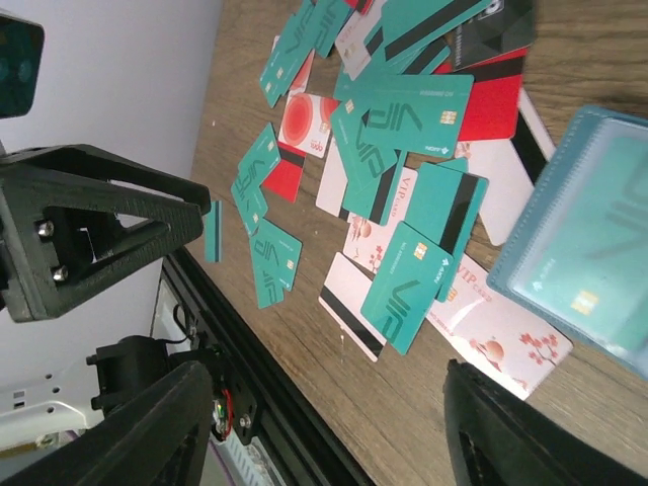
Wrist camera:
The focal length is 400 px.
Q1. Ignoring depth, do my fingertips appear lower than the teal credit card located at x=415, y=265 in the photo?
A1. yes

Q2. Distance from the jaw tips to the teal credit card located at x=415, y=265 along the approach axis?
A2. 179 mm

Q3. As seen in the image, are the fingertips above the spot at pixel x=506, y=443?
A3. yes

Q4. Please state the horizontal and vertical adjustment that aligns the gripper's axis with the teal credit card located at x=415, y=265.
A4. 63 mm right, then 63 mm down

